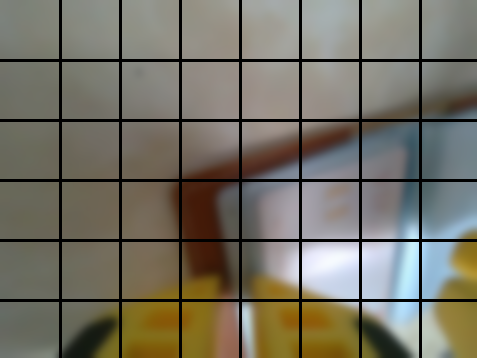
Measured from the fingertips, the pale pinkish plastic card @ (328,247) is 3.3 cm away.
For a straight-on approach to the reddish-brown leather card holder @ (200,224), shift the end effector 1.0 cm left and 2.6 cm up.
